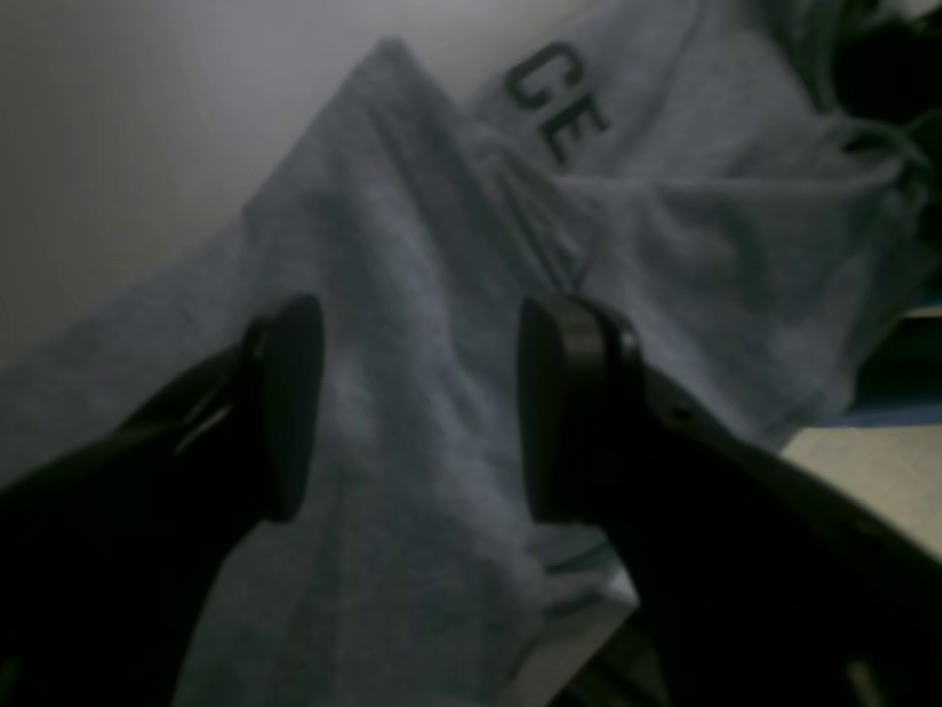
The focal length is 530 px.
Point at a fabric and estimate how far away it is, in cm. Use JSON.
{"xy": [667, 135], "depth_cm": 22.8}
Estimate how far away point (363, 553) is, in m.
0.183
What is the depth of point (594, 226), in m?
0.195
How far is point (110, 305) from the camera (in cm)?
17.7
